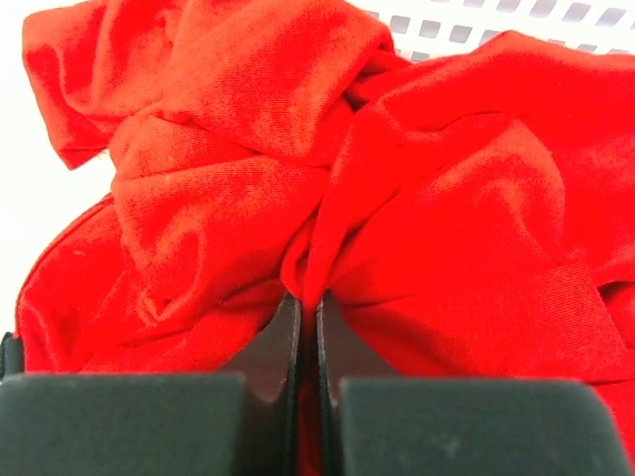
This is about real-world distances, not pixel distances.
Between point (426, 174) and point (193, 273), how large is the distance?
0.074 meters

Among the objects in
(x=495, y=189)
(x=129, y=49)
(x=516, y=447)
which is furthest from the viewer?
(x=129, y=49)

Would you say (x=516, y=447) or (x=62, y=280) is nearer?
(x=516, y=447)

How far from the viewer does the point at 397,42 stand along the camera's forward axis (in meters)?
0.155

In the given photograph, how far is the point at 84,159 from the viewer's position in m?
0.170

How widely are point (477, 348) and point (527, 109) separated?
7.1 centimetres

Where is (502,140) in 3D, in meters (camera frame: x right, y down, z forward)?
(0.053, -0.028, 0.124)

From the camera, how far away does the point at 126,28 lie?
0.139m

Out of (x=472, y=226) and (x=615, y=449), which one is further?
(x=472, y=226)

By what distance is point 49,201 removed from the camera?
0.181m

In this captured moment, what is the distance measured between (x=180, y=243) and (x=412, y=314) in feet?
0.227

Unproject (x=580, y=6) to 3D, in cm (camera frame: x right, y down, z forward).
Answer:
(8.0, -7.0, 13.2)

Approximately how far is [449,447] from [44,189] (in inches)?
7.81

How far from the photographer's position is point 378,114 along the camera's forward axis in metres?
0.120

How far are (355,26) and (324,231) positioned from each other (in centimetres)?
5.8

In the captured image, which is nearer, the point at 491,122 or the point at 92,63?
the point at 491,122

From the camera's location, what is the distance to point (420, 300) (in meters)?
0.128

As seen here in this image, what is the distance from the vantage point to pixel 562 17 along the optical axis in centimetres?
13.6

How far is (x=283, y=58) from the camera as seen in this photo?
118 mm

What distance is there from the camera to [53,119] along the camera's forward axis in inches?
6.09

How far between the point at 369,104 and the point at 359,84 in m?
0.011

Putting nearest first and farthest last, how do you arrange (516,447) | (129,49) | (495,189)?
(516,447), (495,189), (129,49)

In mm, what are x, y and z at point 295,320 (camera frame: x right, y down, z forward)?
(-6, 21, 113)
